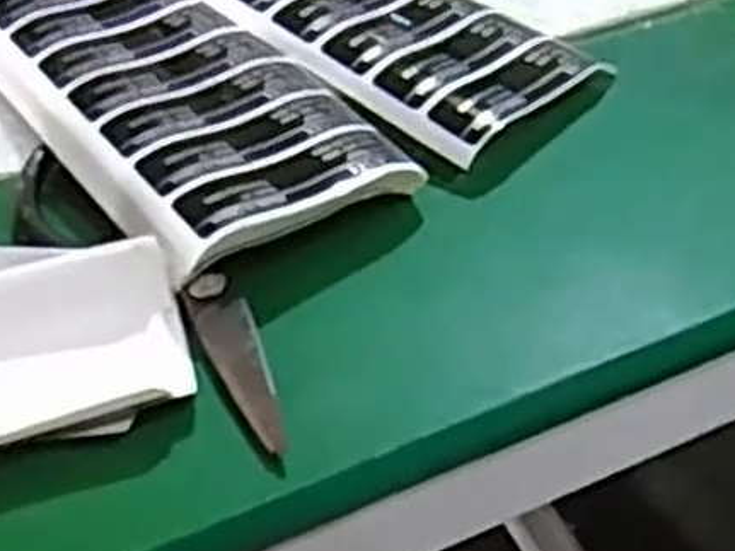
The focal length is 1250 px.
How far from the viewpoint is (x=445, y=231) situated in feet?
1.439

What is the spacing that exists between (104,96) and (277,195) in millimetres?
94

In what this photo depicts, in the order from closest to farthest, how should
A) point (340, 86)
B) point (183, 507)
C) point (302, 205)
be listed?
point (183, 507) → point (302, 205) → point (340, 86)

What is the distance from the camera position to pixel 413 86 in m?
0.469

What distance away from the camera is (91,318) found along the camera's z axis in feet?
1.351

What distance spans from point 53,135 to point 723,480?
3.063 feet

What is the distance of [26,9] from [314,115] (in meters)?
0.146

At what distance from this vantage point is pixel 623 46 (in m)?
0.512

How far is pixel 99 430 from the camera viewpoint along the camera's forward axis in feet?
1.255

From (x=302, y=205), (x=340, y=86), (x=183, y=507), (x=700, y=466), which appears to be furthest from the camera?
(x=700, y=466)

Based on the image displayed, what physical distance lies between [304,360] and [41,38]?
197 millimetres

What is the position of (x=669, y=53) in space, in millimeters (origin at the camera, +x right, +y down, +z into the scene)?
(123, -90, 507)

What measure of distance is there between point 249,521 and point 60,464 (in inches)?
2.52

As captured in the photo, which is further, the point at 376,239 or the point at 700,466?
the point at 700,466

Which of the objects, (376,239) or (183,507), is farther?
(376,239)

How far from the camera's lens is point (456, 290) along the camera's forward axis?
1.360 feet

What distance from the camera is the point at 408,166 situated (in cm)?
43.5

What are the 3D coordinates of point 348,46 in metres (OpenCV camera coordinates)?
(-0.007, -0.088, 0.486)

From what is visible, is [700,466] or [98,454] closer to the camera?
[98,454]

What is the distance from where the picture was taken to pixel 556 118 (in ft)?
1.575

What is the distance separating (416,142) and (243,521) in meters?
0.162

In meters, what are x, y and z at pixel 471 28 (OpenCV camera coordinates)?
(0.041, -0.098, 0.497)

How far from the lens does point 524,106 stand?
1.529 feet
